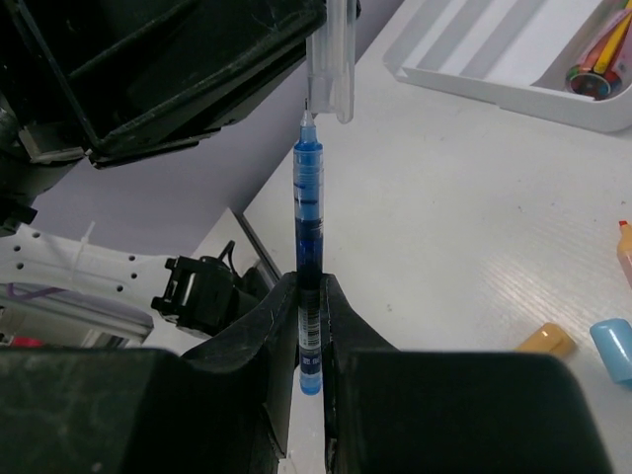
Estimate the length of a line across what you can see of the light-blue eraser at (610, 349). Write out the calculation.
Physical span ≈ 3.7 cm
Edge pixels: (610, 319), (610, 376)
Span in the image = 376 - 319 = 57 px
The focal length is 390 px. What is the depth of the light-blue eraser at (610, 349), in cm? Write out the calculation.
Depth = focal length × physical span / span in the image = 390 × 3.7 / 57 = 25.3 cm
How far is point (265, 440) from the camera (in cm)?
7.5
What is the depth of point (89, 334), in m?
0.973
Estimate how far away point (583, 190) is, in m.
0.325
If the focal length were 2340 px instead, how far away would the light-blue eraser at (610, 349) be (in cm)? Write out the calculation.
Depth = focal length × physical span / span in the image = 2340 × 3.7 / 57 = 151.9 cm
